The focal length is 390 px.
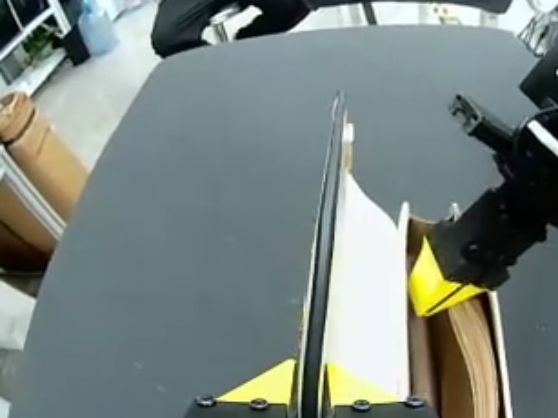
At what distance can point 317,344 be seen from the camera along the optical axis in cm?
11.1

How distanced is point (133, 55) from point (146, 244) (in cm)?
314.9

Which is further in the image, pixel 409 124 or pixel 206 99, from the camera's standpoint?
pixel 206 99

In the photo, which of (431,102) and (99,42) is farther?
(99,42)

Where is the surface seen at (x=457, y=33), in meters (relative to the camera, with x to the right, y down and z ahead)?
(0.313, -0.322, 0.589)

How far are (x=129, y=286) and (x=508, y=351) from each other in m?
0.370

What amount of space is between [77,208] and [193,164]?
0.593 ft

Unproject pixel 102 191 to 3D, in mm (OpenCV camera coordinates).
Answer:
(-245, -26, 496)

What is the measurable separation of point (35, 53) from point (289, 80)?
4045 mm

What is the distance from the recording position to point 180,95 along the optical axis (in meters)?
0.610

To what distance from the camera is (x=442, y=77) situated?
506 mm

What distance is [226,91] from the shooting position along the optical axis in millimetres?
586

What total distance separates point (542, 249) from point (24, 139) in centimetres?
109.8

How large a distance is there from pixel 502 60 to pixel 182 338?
60.1 centimetres

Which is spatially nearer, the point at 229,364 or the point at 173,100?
the point at 229,364

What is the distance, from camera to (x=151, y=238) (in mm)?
419

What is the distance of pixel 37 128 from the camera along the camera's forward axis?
891mm

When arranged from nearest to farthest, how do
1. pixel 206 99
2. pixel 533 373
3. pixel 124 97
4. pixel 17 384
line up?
pixel 533 373, pixel 17 384, pixel 206 99, pixel 124 97

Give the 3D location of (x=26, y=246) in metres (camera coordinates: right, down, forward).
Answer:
(-0.899, 0.118, 1.148)

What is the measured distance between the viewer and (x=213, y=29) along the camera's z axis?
1528 millimetres

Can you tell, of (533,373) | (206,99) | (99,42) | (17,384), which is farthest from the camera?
(99,42)

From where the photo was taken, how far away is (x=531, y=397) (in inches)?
9.03

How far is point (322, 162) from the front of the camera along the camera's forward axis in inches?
17.28
